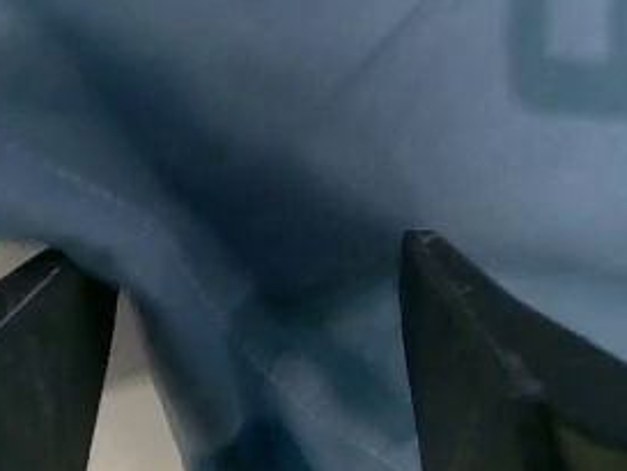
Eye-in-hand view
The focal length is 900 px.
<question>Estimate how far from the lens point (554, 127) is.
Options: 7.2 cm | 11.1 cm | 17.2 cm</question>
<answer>17.2 cm</answer>
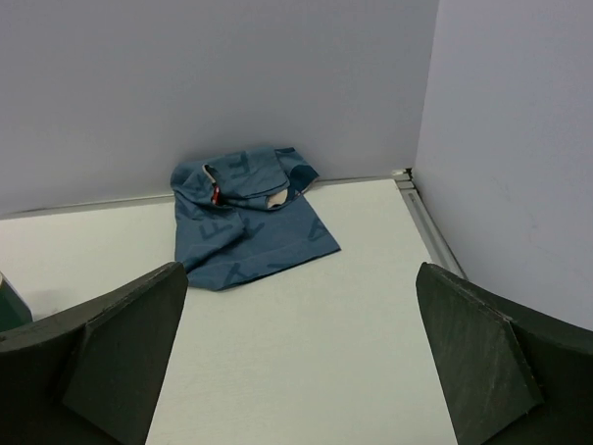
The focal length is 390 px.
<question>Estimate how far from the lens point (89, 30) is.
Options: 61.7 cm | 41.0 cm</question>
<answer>61.7 cm</answer>
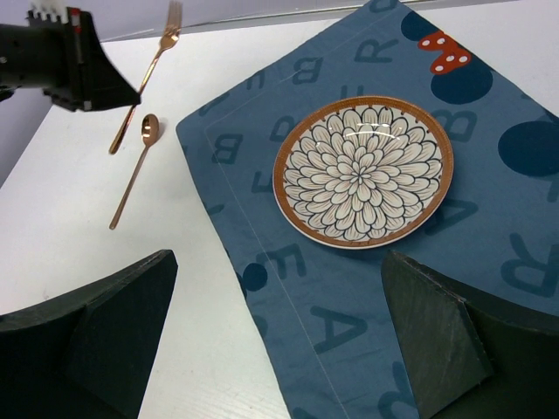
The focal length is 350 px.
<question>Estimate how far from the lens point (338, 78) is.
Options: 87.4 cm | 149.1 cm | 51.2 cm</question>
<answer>51.2 cm</answer>
